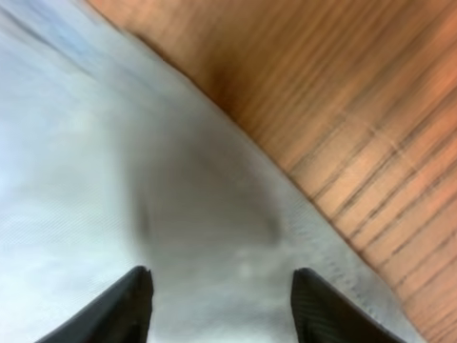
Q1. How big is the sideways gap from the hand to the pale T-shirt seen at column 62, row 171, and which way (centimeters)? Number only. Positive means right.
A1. -5

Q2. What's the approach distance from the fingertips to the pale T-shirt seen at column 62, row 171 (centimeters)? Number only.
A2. 2

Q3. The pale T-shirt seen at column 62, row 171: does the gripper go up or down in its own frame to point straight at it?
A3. up

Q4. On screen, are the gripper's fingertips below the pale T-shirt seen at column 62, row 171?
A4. yes

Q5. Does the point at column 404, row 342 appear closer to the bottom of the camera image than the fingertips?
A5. yes

